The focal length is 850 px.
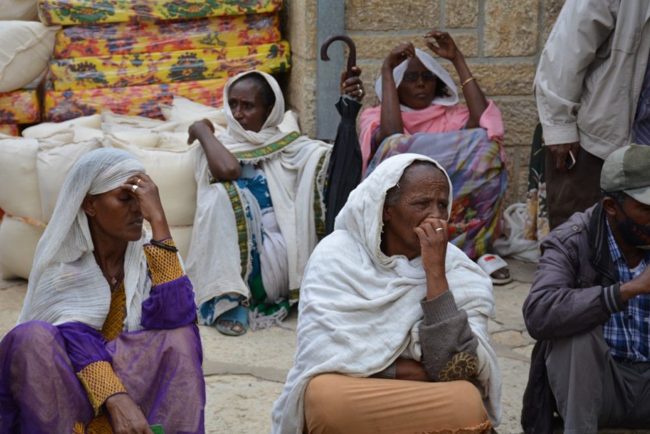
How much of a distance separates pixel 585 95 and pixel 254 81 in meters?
1.91

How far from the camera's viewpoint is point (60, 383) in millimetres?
2735

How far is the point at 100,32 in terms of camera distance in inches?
241

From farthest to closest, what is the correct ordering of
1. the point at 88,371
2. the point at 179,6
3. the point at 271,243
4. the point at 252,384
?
the point at 179,6 → the point at 271,243 → the point at 252,384 → the point at 88,371

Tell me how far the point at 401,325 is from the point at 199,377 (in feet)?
2.36

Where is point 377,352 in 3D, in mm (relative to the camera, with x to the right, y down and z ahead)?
(173, 445, 2804)

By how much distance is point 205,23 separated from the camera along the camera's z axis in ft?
20.4

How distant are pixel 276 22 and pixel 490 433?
13.7 feet

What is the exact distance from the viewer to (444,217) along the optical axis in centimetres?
296

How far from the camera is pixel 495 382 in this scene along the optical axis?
9.40 ft

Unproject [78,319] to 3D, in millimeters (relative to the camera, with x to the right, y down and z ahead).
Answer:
(-846, 352, 2931)

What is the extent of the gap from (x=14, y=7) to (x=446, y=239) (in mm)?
4575

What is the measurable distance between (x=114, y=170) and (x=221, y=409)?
4.44 ft

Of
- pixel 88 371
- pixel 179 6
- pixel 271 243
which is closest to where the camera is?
pixel 88 371

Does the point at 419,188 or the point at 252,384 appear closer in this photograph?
the point at 419,188

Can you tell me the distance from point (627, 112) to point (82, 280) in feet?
8.72

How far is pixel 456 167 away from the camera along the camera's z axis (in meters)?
5.25

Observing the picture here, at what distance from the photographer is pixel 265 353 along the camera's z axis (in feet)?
14.7

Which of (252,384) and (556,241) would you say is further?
(252,384)

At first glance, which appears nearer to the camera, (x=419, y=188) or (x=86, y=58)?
(x=419, y=188)

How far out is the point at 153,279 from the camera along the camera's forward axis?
9.72ft

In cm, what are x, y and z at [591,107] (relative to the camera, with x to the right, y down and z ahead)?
(130, -54, 418)

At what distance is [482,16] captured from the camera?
19.6 ft
